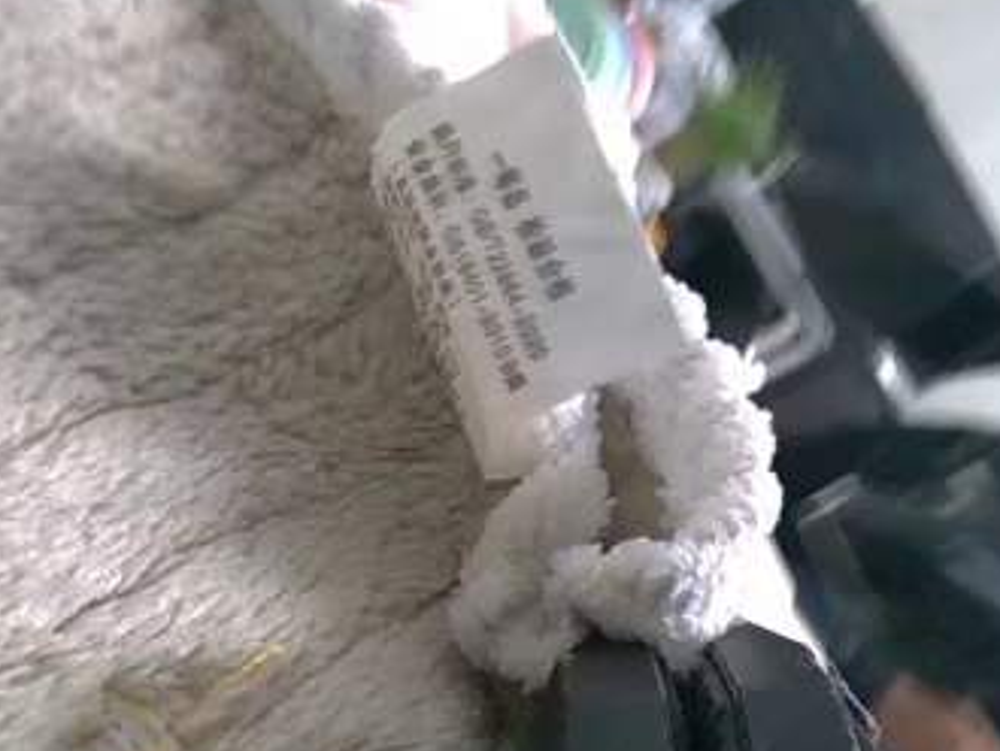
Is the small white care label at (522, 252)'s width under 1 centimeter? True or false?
false

